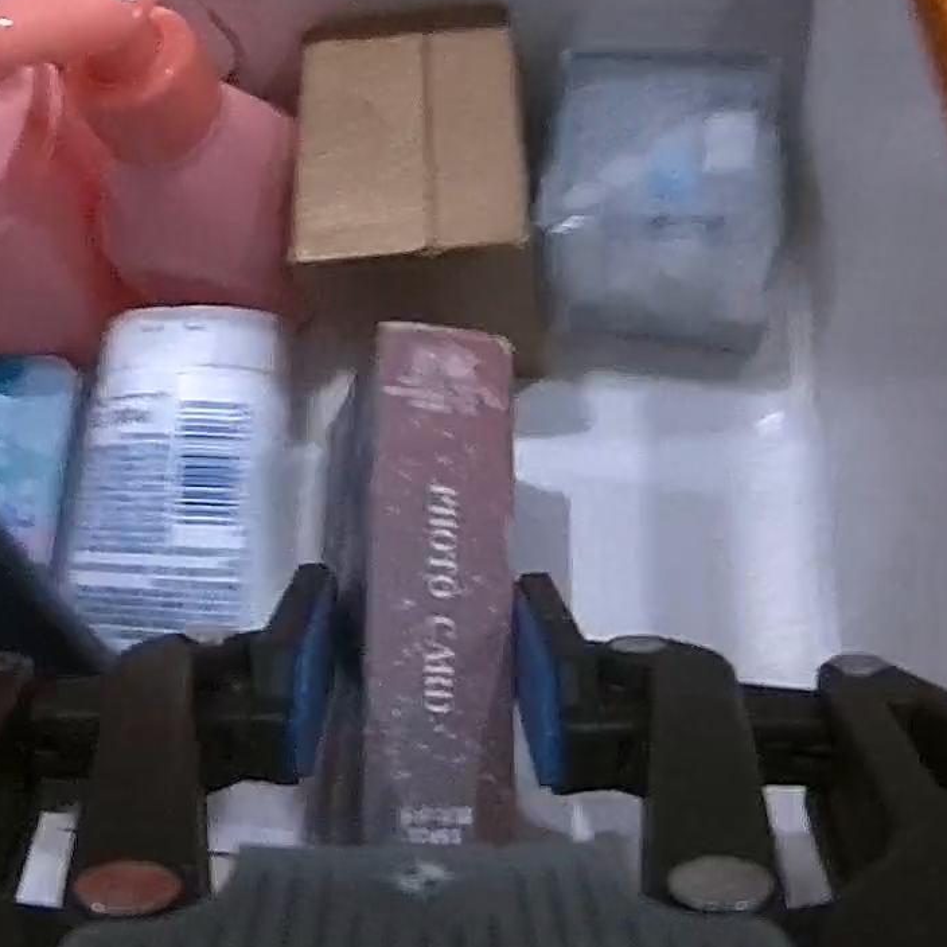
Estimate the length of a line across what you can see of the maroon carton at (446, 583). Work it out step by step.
Actual size ≈ 1.9 cm
Opposite edges: (365, 583), (513, 583)
Apparent size = 513 - 365 = 148 px
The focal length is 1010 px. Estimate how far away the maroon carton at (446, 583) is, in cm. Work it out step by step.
Distance from the camera = focal length · actual size / apparent size = 1010 · 1.9 / 148 = 13.0 cm
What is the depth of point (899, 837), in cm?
6.3
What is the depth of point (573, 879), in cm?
6.2
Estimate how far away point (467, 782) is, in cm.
11.6
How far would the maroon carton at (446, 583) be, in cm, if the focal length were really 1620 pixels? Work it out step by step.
Distance from the camera = focal length · actual size / apparent size = 1620 · 1.9 / 148 = 20.8 cm
